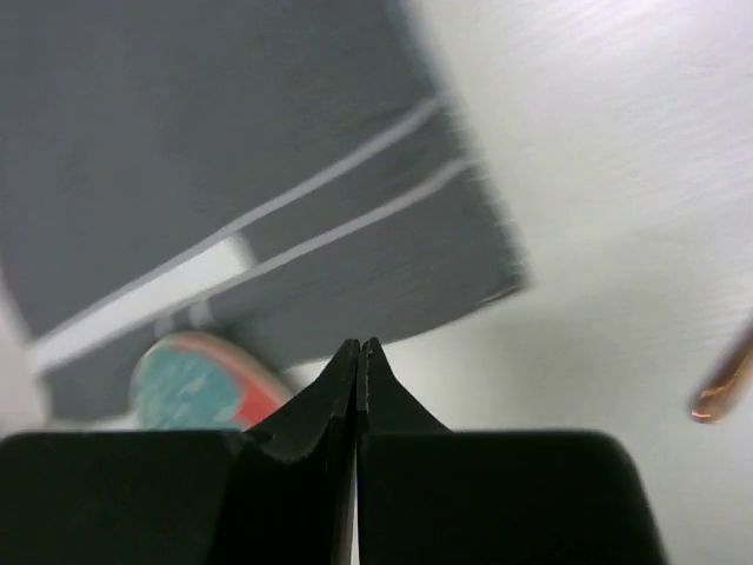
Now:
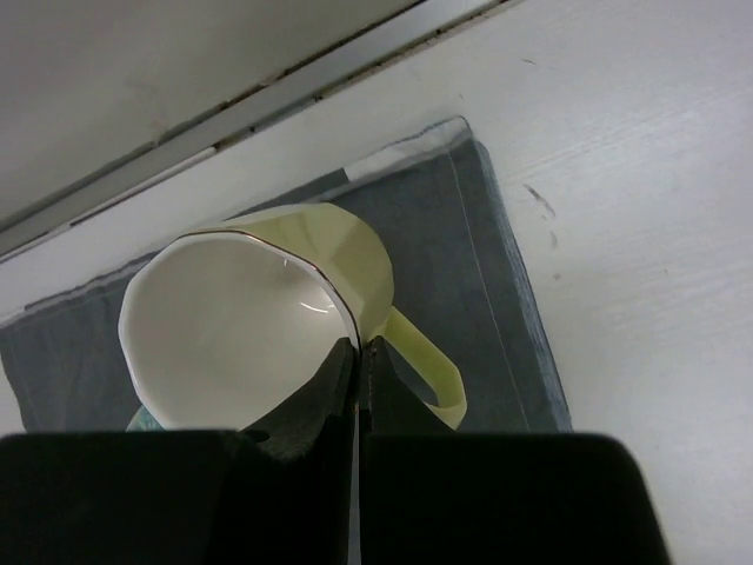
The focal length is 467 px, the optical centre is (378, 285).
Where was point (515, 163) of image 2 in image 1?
out of view
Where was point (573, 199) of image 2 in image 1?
out of view
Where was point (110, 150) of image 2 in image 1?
out of view
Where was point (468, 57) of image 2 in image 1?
out of view
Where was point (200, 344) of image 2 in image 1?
out of view
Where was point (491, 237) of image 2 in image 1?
out of view
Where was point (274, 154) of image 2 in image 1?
out of view
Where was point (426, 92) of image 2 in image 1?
out of view
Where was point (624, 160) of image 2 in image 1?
out of view
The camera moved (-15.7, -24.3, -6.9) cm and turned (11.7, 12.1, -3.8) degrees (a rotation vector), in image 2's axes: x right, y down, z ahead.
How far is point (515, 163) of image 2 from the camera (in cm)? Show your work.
Match in image 1: out of view, so can't triangulate
Depth ~ 29.8 cm
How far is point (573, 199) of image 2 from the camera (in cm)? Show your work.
Match in image 1: out of view, so can't triangulate
Depth ~ 28.9 cm
